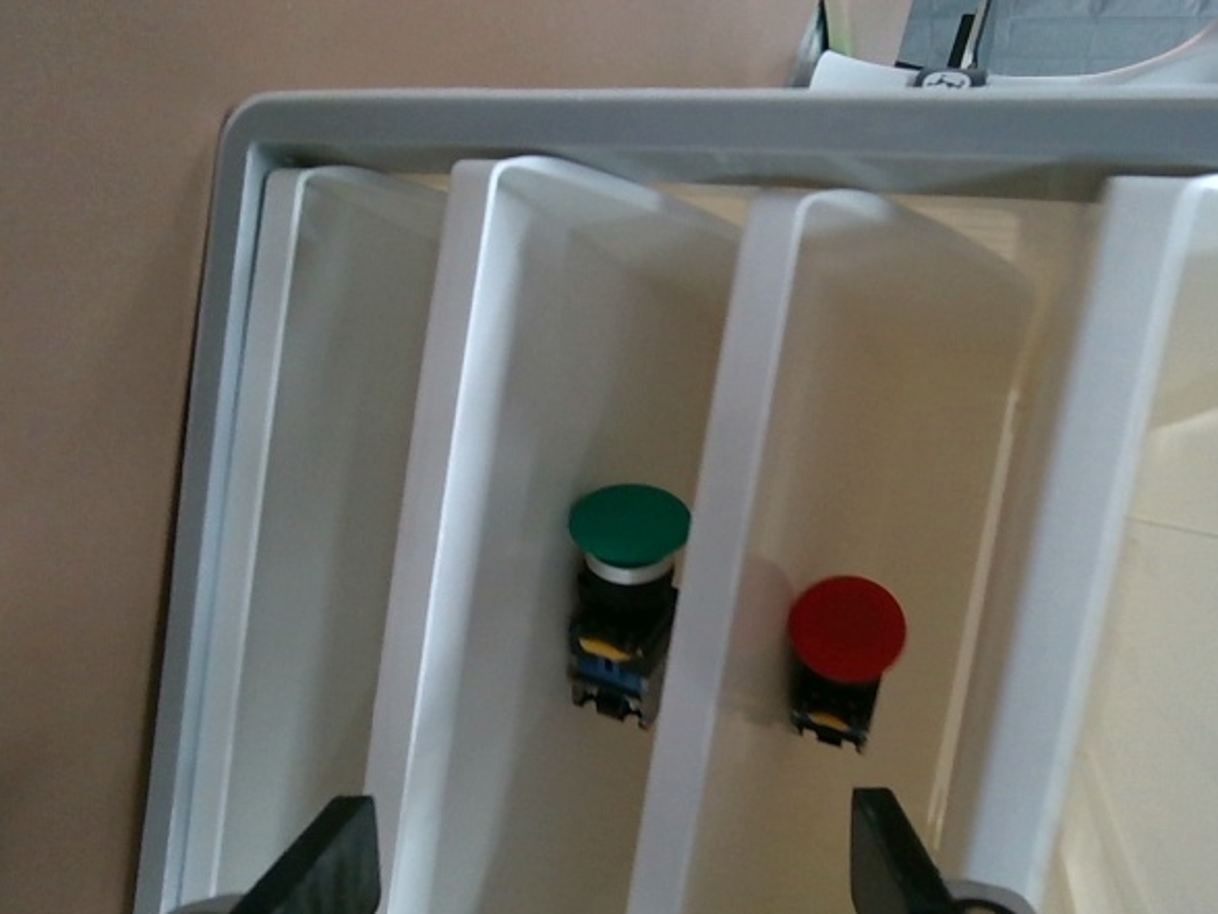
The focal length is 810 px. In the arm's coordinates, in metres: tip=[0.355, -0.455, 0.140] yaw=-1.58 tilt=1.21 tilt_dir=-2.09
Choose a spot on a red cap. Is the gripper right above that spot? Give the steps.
Red cap: pixel (844, 626)
Spot straight below the gripper: (128, 632)
Gap right in the image ≈ 0.116 m
Gap up in the image ≈ -0.036 m
Image right, in the arm's axes = (cos(yaw), sin(yaw)) = (cos(-1.58), sin(-1.58)) = (-0.009, -1.000)
Image up, in the arm's axes = (-sin(yaw), cos(yaw)) = (1.000, -0.009)
Move = gap right × image right + gap up × image up = 0.116 × (-0.009, -1.000) + (-0.036) × (1.000, -0.009) = (-0.037, -0.116) m
New position = tip + move = (0.355, -0.455) + (-0.037, -0.116) = (0.318, -0.571) m
Distance to move = √((-0.037)² + (-0.116)²) = 0.122 m
Lined up (within 0.02 m)? 0.122 ≥ 0.02, so no
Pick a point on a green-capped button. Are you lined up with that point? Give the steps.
Green-capped button: pixel (624, 523)
Spot straight below the gripper: (128, 632)
Gap right in the image ≈ 0.092 m
Gap up in the image ≈ 0.004 m
Image right, in the arm's axes = (cos(yaw), sin(yaw)) = (cos(-1.58), sin(-1.58)) = (-0.009, -1.000)
Image up, in the arm's axes = (-sin(yaw), cos(yaw)) = (1.000, -0.009)
Move = gap right × image right + gap up × image up = 0.092 × (-0.009, -1.000) + 0.004 × (1.000, -0.009) = (0.003, -0.092) m
New position = tip + move = (0.355, -0.455) + (0.003, -0.092) = (0.358, -0.547) m
Distance to move = √(0.003² + (-0.092)²) = 0.092 m
Lined up (within 0.02 m)? 0.092 ≥ 0.02, so no
